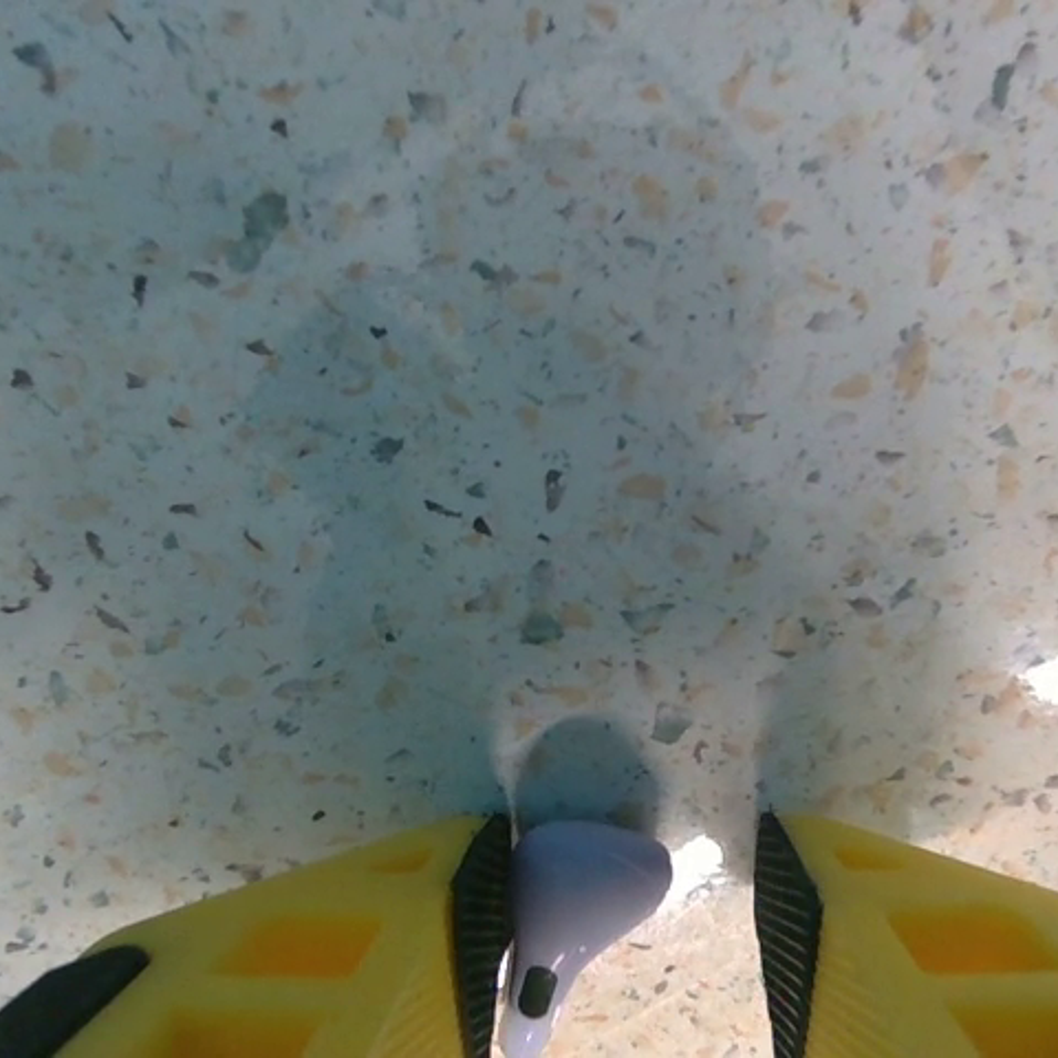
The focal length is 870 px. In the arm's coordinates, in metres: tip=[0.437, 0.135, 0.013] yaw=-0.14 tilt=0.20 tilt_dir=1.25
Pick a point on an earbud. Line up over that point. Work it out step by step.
Earbud: pixel (585, 880)
Spot straight below the gripper: (628, 858)
Offset right in the image ≈ -0.004 m
Offset up in the image ≈ 0.005 m, after correcting for the viewing angle (in raw pixels, the point is below the landing spot)
Image right, in the arm's axes = (cos(yaw), sin(yaw)) = (cos(-0.14), sin(-0.14)) = (0.990, -0.140)
Image up, in the arm's axes = (-sin(yaw), cos(yaw)) = (0.140, 0.990)
Move = offset right × image right + offset up × image up = -0.004 × (0.990, -0.140) + 0.005 × (0.140, 0.990) = (-0.003, 0.006) m
New position = tip + move = (0.437, 0.135) + (-0.003, 0.006) = (0.434, 0.141) m
Length of the move = √((-0.003)² + 0.006²) = 0.007 m
Lined up already (within 0.02 m)? 0.007 < 0.02, so yes
